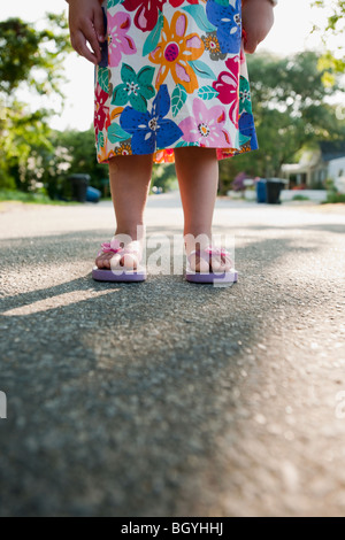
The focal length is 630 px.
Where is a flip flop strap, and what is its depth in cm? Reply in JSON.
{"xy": [209, 253], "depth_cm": 89.7}
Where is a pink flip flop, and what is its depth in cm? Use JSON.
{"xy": [119, 270], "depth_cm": 86.4}
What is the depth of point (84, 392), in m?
0.531
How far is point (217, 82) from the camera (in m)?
0.890
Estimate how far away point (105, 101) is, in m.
0.935
